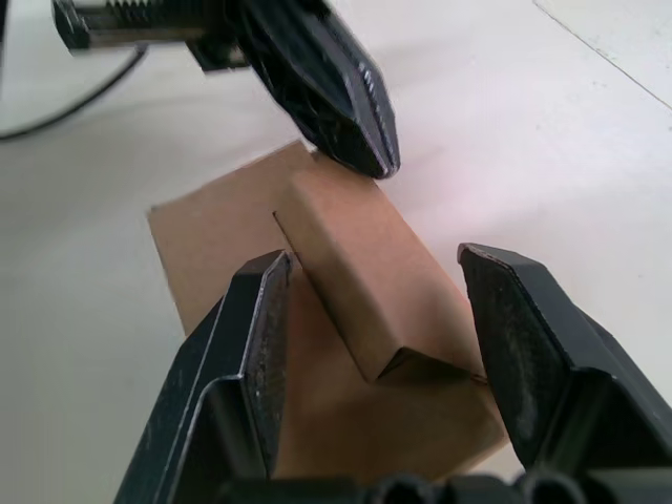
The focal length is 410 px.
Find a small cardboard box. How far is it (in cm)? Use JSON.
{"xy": [423, 420], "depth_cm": 8.5}
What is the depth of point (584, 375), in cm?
5.8
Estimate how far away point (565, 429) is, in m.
0.06
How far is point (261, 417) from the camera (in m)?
0.07
